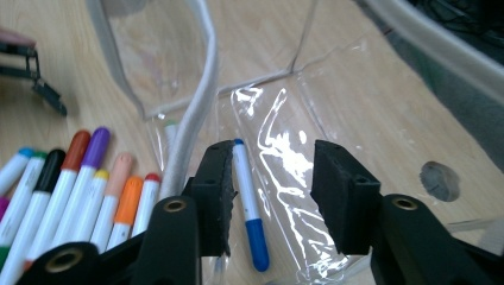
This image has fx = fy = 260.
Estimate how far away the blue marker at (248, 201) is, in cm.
26.2
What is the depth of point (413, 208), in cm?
6.6
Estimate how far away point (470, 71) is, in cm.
10.1
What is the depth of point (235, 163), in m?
0.276
